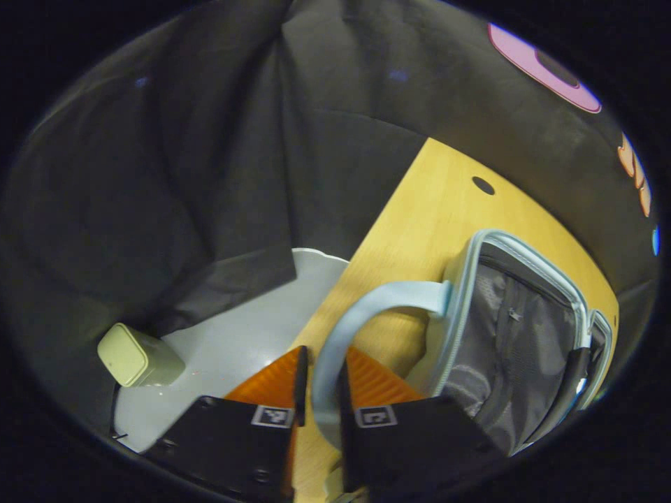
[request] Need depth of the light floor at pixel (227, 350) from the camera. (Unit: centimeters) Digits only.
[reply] 70.5
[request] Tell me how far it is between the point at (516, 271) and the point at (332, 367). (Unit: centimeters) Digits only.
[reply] 21.1
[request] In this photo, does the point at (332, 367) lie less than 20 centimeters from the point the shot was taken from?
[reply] Yes.
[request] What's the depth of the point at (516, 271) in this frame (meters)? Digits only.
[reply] 0.178
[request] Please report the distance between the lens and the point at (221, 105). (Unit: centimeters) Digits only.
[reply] 29.6
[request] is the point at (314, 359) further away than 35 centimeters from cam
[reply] No.
